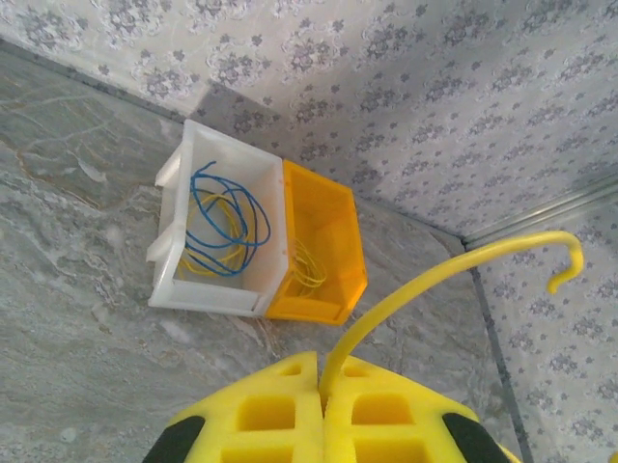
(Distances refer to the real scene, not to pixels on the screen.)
- distance between the spot at (220,428) and the spot at (427,73): 492 millimetres
- the spot at (439,355) distance from viewpoint: 649 millimetres
- straight-line distance the spot at (576,324) to the spot at (538,214): 237 millimetres
